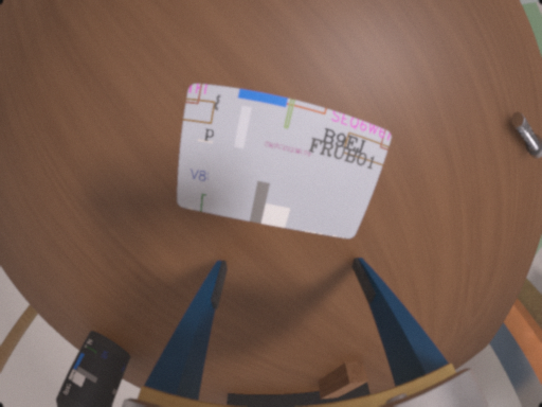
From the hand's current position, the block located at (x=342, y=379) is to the right.
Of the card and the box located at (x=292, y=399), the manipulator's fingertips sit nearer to the card.
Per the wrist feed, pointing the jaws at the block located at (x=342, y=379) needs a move down.
